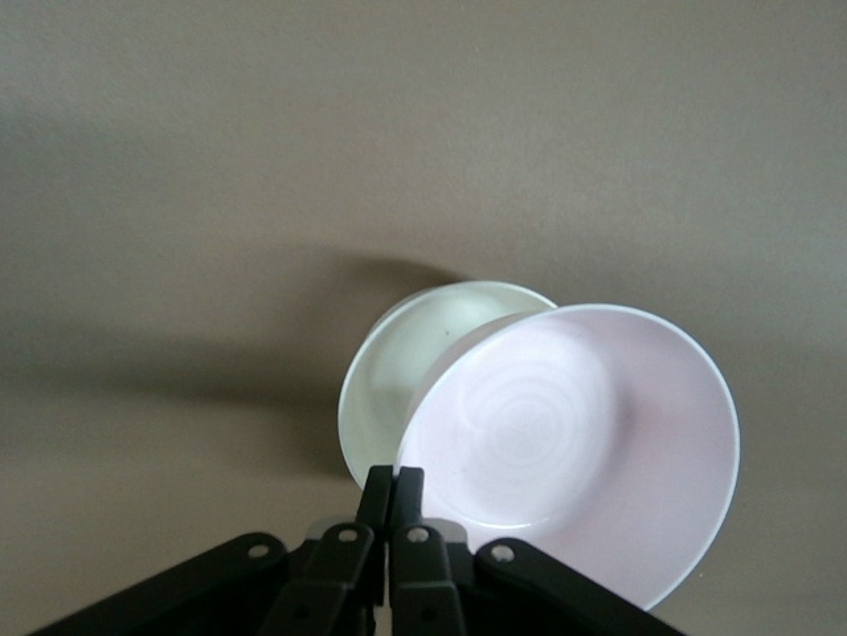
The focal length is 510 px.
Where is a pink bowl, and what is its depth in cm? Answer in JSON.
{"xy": [582, 444], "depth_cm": 20.7}
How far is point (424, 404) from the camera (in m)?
0.153
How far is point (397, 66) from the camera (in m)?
0.217
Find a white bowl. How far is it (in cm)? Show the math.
Location: (417, 358)
Opposite edges: (339, 435), (500, 282)
Size in the image = √((500 - 339)² + (435 - 282)²) = 222 px
Real size ≈ 9.9 cm
Distance = focal length · real size / size in the image = 510 · 9.9 / 222 = 22.7 cm
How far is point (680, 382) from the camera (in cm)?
17.9
